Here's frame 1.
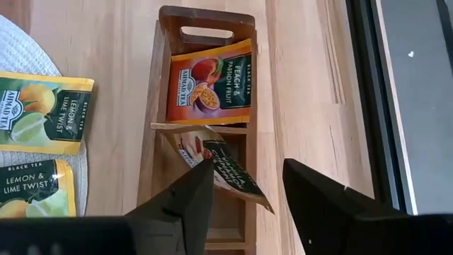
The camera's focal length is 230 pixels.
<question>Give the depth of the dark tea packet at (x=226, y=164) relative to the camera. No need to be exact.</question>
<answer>~14 cm</answer>
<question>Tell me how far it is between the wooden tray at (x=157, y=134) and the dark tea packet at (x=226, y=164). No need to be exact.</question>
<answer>~6 cm</answer>
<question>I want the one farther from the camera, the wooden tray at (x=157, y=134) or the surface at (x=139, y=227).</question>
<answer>the wooden tray at (x=157, y=134)</answer>
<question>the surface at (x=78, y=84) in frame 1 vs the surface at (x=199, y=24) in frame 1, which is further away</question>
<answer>the surface at (x=78, y=84) in frame 1</answer>
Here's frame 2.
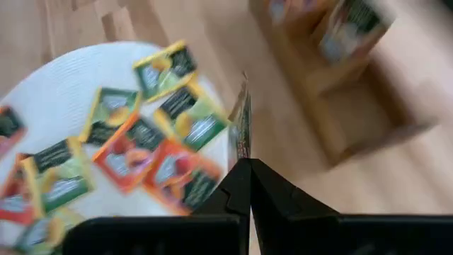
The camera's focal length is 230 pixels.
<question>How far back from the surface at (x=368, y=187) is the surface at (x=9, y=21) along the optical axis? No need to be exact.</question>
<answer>~19 cm</answer>
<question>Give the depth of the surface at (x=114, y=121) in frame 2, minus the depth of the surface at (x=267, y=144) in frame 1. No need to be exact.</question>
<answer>7 cm</answer>
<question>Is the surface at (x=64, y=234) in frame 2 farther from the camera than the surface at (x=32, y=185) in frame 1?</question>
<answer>yes</answer>
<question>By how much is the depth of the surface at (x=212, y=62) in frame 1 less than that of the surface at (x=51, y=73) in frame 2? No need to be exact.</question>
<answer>14 cm</answer>
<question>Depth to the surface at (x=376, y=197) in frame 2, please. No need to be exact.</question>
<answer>~21 cm</answer>
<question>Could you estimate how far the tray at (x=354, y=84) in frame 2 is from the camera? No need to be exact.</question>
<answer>~25 cm</answer>
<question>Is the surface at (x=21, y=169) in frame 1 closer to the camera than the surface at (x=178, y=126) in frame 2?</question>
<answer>yes</answer>
